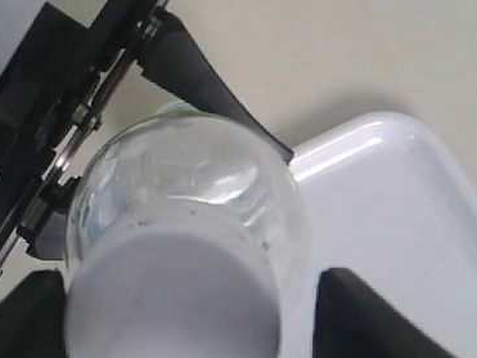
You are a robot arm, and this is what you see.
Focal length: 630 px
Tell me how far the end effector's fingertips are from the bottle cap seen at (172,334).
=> 19 mm
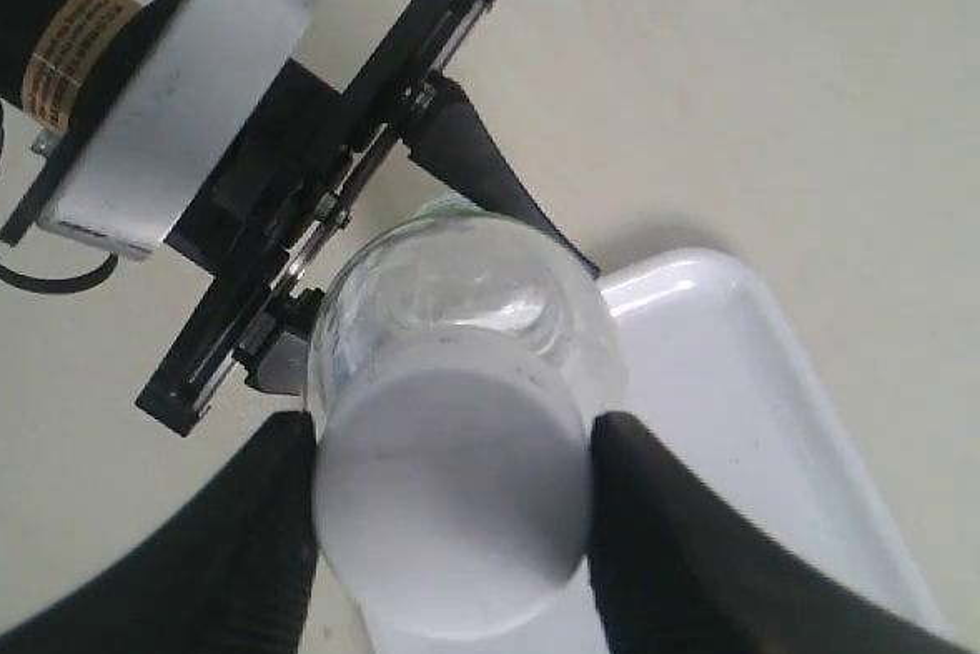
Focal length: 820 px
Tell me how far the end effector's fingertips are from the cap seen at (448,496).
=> 22 mm
